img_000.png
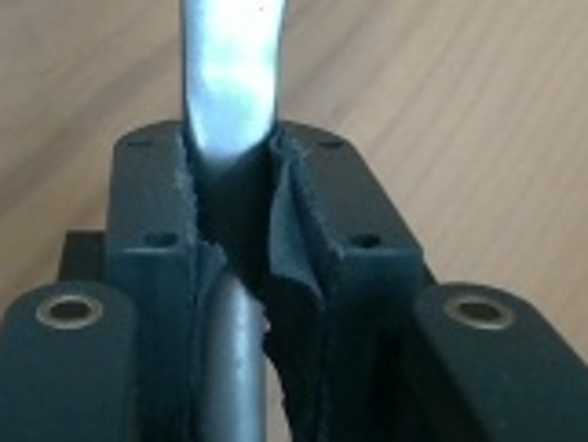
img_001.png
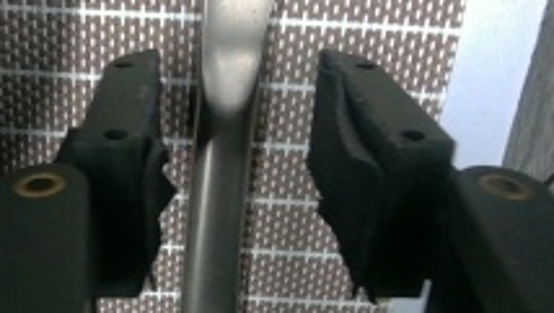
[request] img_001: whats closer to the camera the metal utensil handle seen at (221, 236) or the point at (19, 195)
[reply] The point at (19, 195)
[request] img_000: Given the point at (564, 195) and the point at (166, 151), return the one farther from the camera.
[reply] The point at (564, 195)
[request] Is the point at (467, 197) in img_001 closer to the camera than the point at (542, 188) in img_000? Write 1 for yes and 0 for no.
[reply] 1
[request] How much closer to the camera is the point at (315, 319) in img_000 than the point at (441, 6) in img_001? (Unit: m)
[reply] 0.028 m
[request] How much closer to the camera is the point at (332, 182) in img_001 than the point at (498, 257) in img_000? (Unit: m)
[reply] 0.067 m
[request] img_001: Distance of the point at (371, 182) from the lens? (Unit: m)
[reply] 0.081 m
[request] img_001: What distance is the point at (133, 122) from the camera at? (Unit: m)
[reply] 0.076 m
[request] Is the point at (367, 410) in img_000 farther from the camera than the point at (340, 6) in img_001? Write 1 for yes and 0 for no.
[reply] 0
